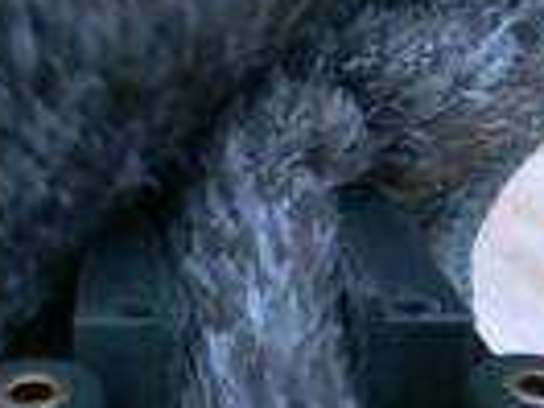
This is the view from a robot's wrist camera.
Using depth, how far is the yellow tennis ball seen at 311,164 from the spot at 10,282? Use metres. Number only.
Not in frame

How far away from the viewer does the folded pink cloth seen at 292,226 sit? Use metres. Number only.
No folded pink cloth in this image

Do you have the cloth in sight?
Yes

